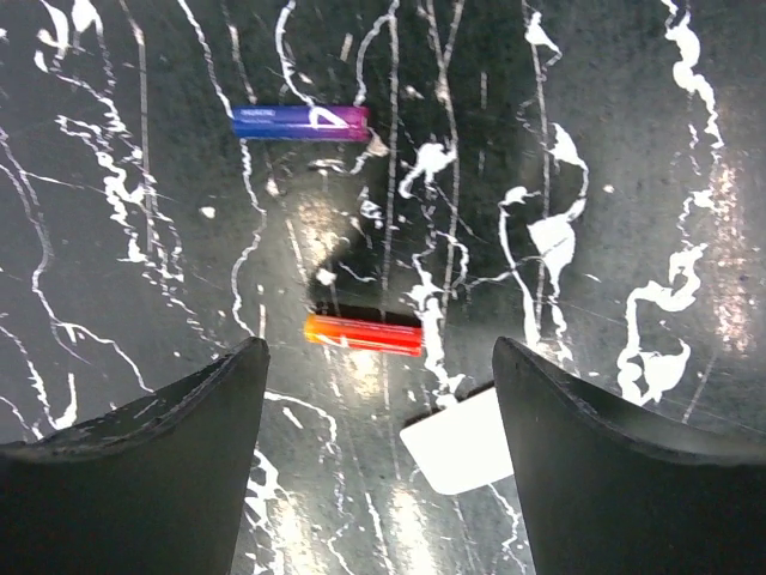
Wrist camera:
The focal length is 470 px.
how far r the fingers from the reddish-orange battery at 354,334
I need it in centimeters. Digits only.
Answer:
2.3
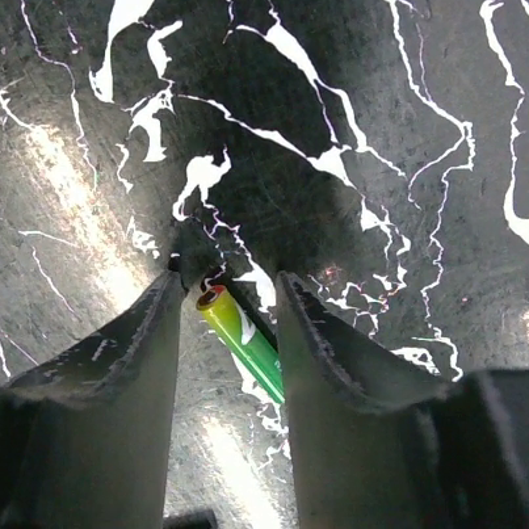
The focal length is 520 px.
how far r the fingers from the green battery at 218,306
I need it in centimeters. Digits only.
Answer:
0.7
